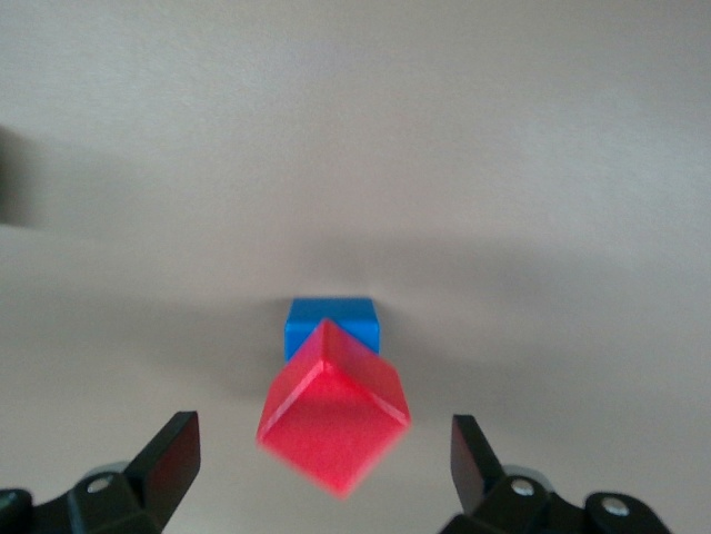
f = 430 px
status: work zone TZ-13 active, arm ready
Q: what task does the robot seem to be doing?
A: It looks like it's picking up or stacking blocks.
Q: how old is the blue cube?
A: Can't tell from the photo.
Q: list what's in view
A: Red cube, blue cube, two black gripper fingers, pale surface.
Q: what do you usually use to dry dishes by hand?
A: A dish towel.
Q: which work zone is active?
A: The active work zone is TZ-13.
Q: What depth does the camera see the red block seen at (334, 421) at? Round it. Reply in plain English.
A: Maybe 18 centimeters.
